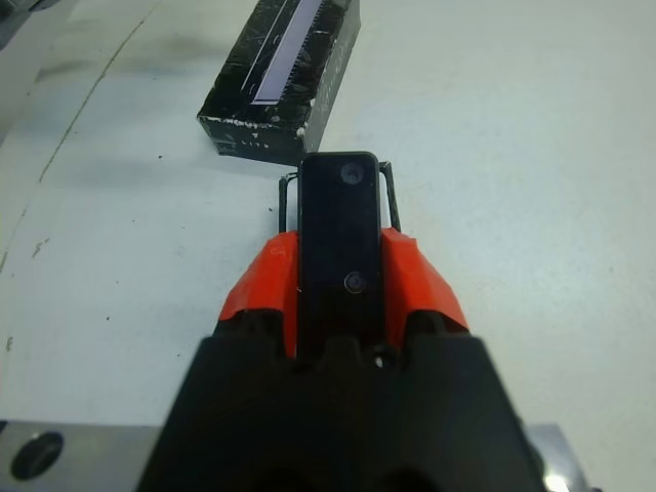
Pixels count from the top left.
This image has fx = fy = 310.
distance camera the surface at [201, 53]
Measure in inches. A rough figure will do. Close to 8 in.
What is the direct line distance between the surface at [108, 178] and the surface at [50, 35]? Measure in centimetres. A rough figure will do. It's about 17 cm.
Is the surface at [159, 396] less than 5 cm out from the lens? no
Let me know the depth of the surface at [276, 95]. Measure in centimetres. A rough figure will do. That's 14 cm.
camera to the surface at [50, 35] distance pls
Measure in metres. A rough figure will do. I'd estimate 0.23 m.
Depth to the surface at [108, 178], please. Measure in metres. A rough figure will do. I'd estimate 0.17 m.
